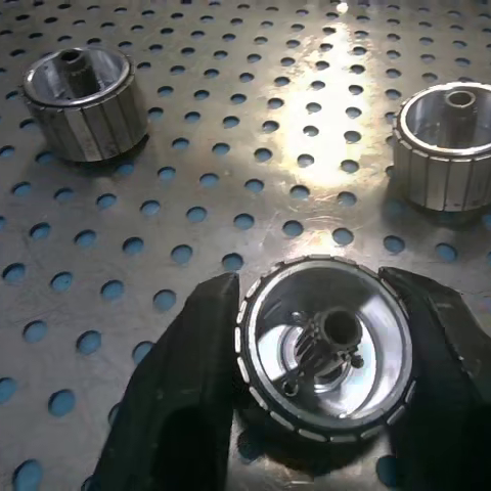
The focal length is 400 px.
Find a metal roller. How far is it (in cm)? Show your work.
Position in the image: (459, 132)
Endpoints: (461, 83), (461, 210)
Size in the image = 210 − 83 = 127 px
Real size ≈ 4.0 cm
Depth = focal length × real size / size in the image = 400 × 4.0 / 127 = 12.6 cm
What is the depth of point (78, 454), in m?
0.091
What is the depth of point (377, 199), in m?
0.134
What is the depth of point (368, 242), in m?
0.124
